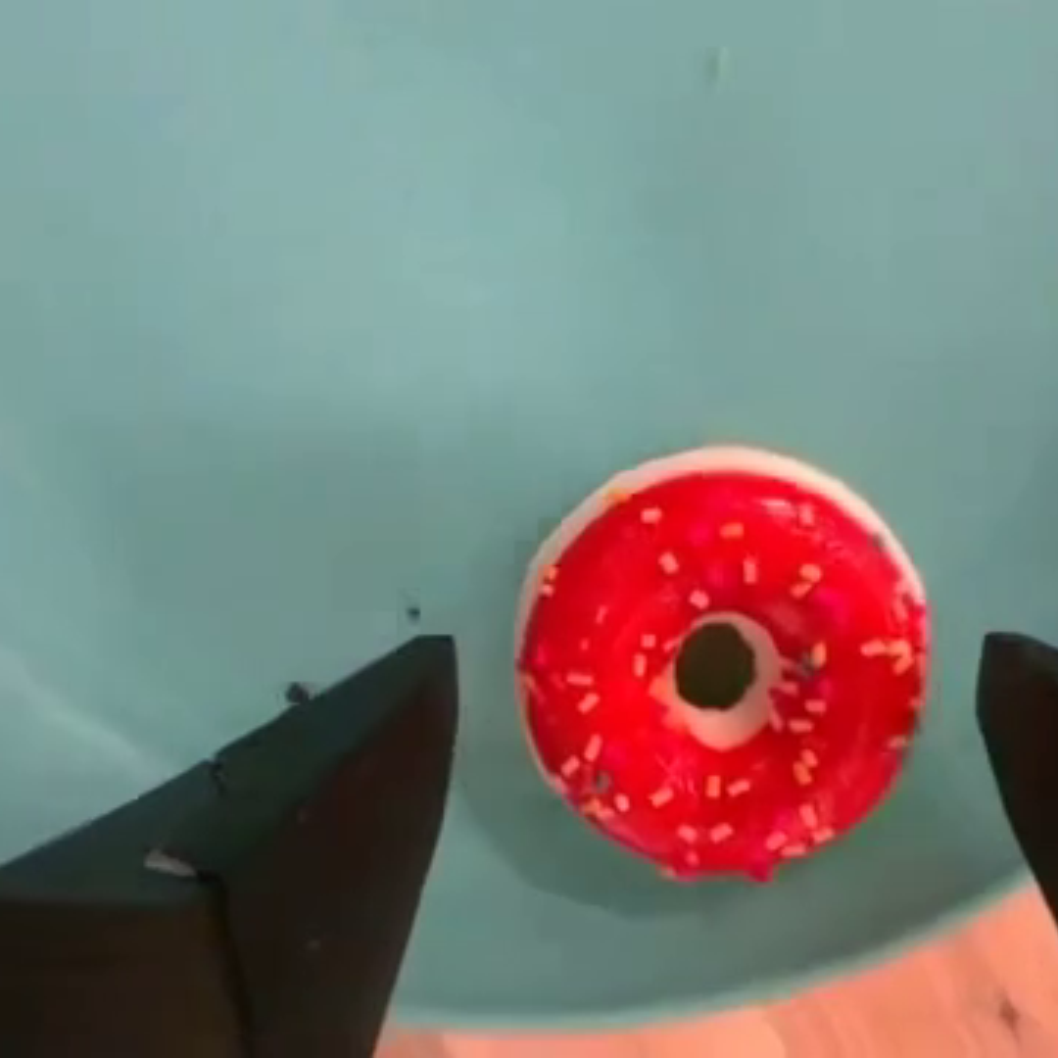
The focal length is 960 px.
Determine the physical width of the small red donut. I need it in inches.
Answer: 1.8 inches
